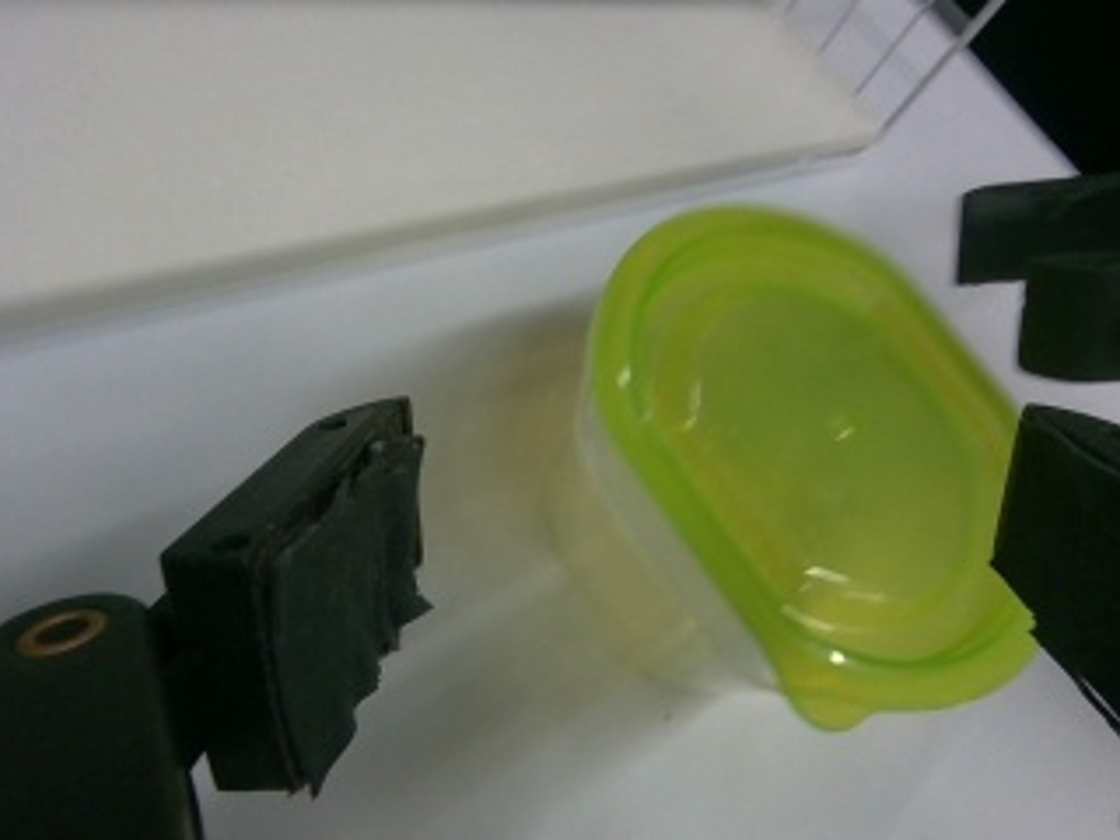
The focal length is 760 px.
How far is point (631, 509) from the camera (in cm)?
10.4
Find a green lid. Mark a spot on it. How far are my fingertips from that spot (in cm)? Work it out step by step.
Where the fingertips would meet: at (705, 470), depth ≈ 11.4 cm
Green lid: at (806, 421), depth ≈ 15.3 cm
Forward = object depth - fingertip depth = 15.3 - 11.4 = 3.9 cm
Right of the fingertips ≈ 2.4 cm
Down from the fingertips ≈ -0.7 cm
Total distance = √(forward² + right² + down²) = √(3.9² + 2.4² + (-0.7)²) = 4.6 cm
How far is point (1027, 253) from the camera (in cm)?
19.2
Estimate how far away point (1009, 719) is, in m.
0.211
